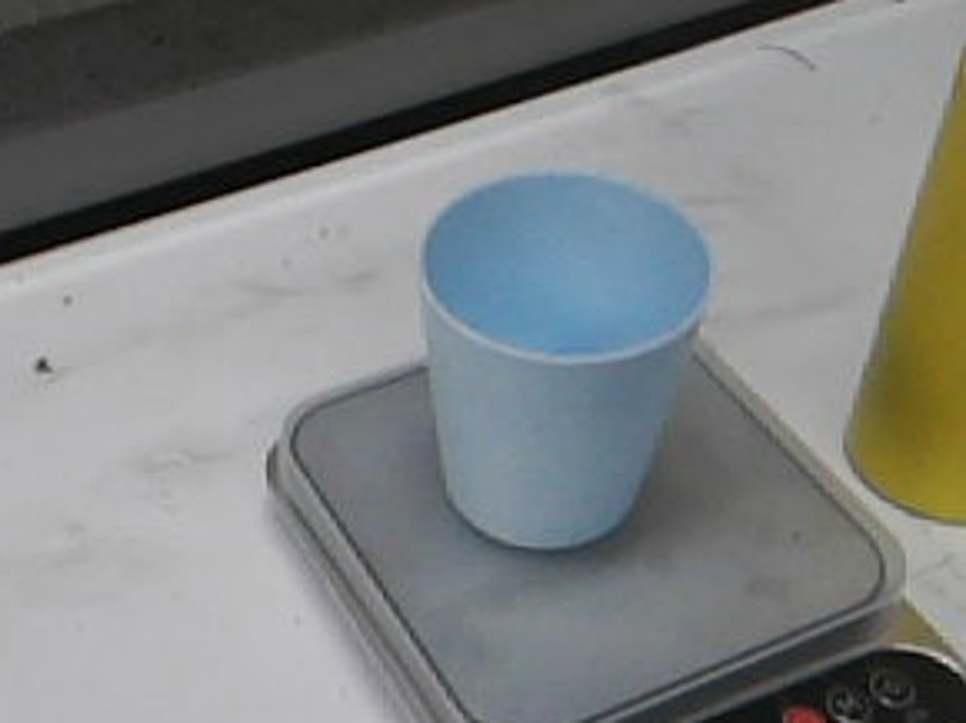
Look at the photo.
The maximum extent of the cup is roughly ninety-nine millimetres.
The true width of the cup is sixty-three millimetres.
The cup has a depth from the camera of four hundred fifty-one millimetres.
